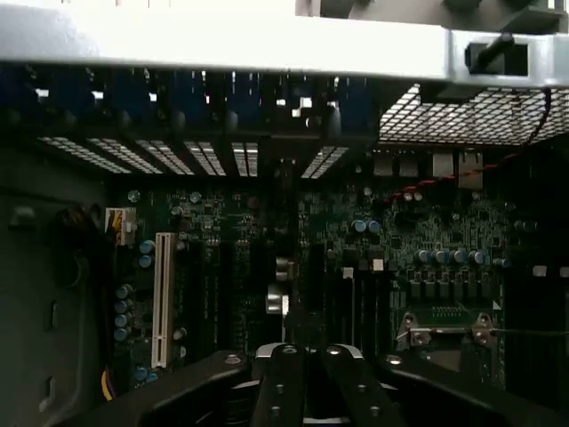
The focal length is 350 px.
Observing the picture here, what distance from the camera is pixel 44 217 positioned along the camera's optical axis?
16.7 centimetres

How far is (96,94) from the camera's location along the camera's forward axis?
12.6cm

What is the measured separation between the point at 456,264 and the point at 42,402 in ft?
0.858

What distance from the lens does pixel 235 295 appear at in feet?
0.784

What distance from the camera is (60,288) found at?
183mm

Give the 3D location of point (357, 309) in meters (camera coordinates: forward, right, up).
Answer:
(0.240, 0.051, -0.063)

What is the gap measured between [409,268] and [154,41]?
216 millimetres

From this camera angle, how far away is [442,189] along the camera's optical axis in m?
0.254

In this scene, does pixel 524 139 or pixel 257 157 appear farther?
pixel 524 139

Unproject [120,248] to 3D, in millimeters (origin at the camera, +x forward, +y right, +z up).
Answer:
(235, -110, -21)

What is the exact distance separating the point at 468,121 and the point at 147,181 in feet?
0.654

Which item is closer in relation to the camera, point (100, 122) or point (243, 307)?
point (100, 122)

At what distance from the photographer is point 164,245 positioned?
0.226m

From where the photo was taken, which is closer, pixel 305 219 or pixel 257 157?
pixel 257 157

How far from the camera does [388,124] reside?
7.27 inches

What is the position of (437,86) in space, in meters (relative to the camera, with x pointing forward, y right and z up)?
(0.106, 0.047, 0.040)

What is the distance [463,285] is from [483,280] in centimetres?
1.7

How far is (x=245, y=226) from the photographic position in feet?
0.797

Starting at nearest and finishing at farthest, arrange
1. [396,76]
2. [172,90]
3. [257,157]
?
[396,76] → [172,90] → [257,157]

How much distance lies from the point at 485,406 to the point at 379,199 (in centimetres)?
18.2

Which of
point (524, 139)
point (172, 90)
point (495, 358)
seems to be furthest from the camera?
point (495, 358)

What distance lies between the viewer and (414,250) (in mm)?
250
